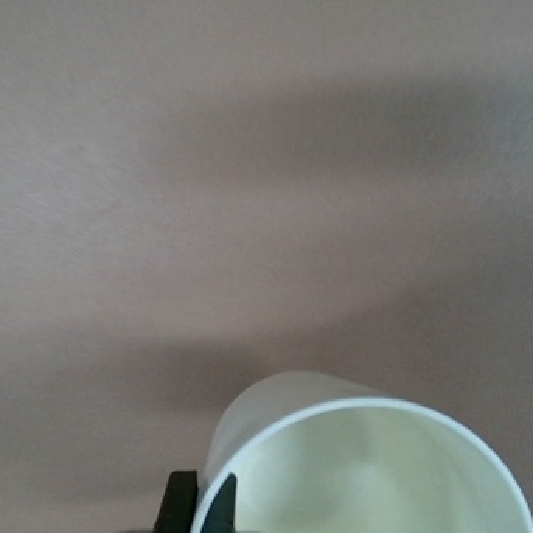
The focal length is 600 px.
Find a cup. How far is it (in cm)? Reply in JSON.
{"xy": [345, 468], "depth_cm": 21.5}
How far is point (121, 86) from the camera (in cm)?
22.2
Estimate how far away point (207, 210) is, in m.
0.232
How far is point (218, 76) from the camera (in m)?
0.222
